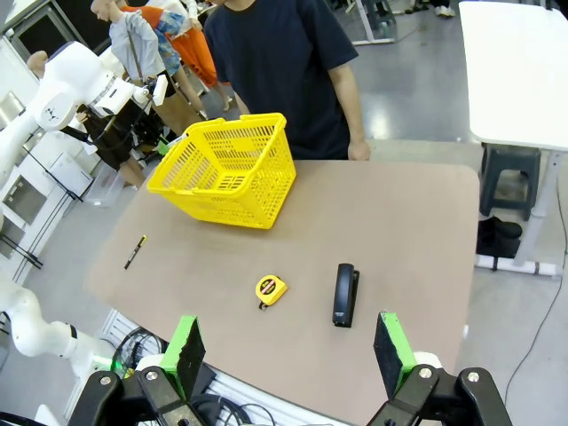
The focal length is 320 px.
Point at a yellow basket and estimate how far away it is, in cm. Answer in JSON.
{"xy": [229, 173], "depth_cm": 99.5}
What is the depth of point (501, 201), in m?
1.399
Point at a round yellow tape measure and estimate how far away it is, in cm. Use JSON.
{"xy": [271, 287], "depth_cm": 67.7}
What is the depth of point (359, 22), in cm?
350.6
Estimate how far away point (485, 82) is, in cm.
81.9
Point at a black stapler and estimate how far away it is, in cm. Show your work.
Location: (348, 277)
Opposite edges: (341, 326), (349, 264)
Apparent size = sqrt((349 - 341)^2 + (326 - 264)^2) = 63 px
Physical size ≈ 11.6 cm
Depth = focal length * physical size / apparent size = 320 * 11.6 / 63 = 58.9 cm
